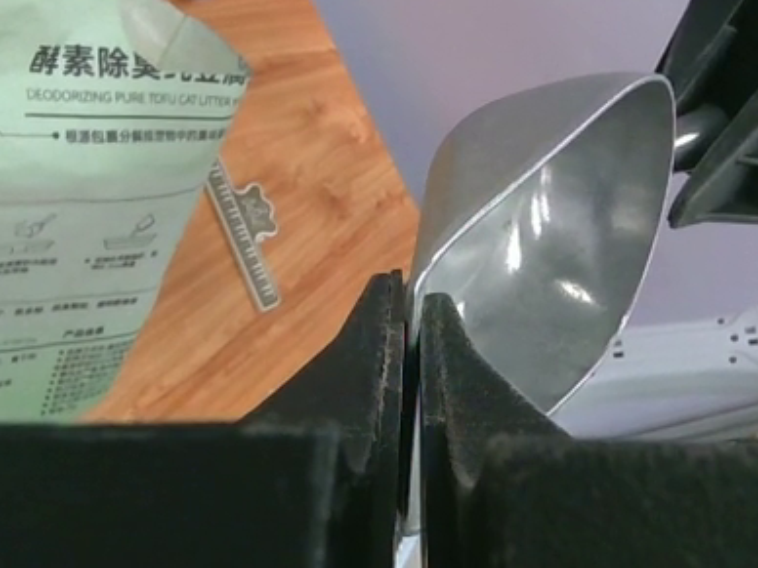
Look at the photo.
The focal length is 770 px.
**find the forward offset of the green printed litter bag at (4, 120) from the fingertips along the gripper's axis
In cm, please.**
10 centimetres.

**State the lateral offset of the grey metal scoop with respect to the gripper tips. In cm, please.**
Right by 2 centimetres.

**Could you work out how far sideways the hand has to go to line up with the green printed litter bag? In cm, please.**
Left by 14 centimetres.

